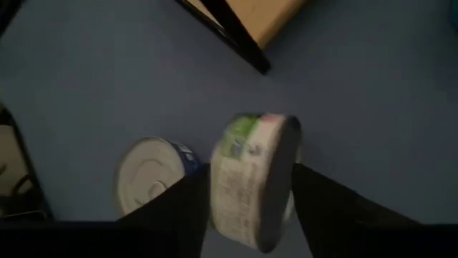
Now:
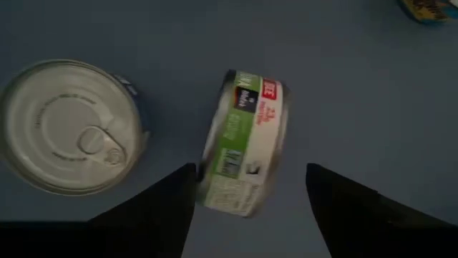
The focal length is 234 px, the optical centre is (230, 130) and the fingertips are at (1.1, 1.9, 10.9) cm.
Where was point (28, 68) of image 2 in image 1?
[129, 147]
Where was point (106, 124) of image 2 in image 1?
[166, 180]
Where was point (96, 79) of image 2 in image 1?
[164, 148]
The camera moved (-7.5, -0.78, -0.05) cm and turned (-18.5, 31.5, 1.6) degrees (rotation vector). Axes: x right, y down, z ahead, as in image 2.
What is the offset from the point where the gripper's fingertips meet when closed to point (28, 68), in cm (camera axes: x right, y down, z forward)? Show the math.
Same point in image 1: (129, 147)
Lens distortion: small
With the camera's turn undone = (129, 147) rotated by (18.5, -31.5, -1.6) degrees = (-114, 62)
Parallax in x = -114 − 28 = -142 px
Pixels from centre = -114 − 230 = -344 px
Depth = (focal length × move right − pixels from centre × move ahead) / parallax = (234 × (-7.5) − (-344) × (-0.05)) / (-142) = (-1755 − 17.2) / (-142) = -1772.2 / (-142) = 12.5 cm
Right of the camera ≈ -11.0 cm
Down from the camera ≈ -3.4 cm
From the fingertips = (right, down, depth) − fingertips = (-11.0, -3.4, 12.5) − (1.1, 1.9, 10.9) = (-12.1, -5.3, 1.6) cm
Between the fingers? no
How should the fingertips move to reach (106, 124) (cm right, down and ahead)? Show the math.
Same point in image 1: (166, 180)
Lens distortion: small
With the camera's turn undone = (166, 180) rotated by (18.5, -31.5, -1.6) degrees = (-15, 111)
Parallax in x = -15 − 106 = -121 px
Pixels from centre = -15 − 230 = -245 px
Depth = (focal length × move right − pixels from centre × move ahead) / parallax = (234 × (-7.5) − (-245) × (-0.05)) / (-121) = (-1755 − 12.25) / (-121) = -1767.25 / (-121) = 14.6 cm
Right of the camera = (x − centre x) × depth / focal length = (106 − 230) × 14.6 / 234 = -7.7 cm
Down from the camera = (y − centre y) × depth / focal length = (124 − 130) × 14.6 / 234 = -0.4 cm
From the fingertips = (right, down, depth) − fingertips = (-7.7, -0.4, 14.6) − (1.1, 1.9, 10.9) = (-8.8, -2.3, 3.7) cm
Between the fingers? no
